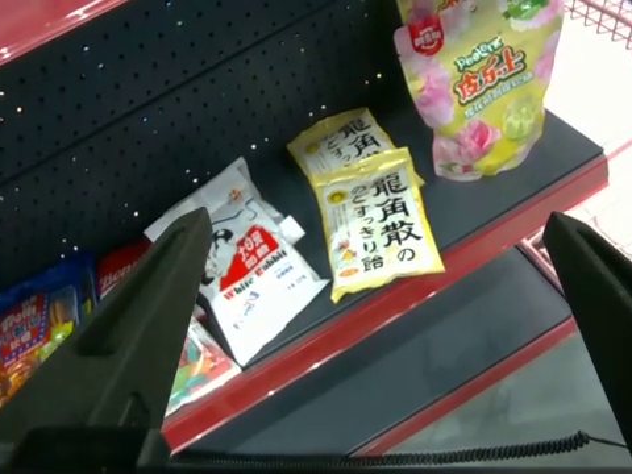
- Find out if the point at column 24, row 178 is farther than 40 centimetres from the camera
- yes
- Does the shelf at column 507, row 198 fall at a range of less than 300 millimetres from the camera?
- no
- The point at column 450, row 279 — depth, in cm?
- 51.3 centimetres
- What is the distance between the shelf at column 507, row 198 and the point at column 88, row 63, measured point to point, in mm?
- 505 millimetres
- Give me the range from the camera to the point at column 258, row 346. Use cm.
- 50.2 centimetres
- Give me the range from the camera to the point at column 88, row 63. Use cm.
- 49.8 centimetres
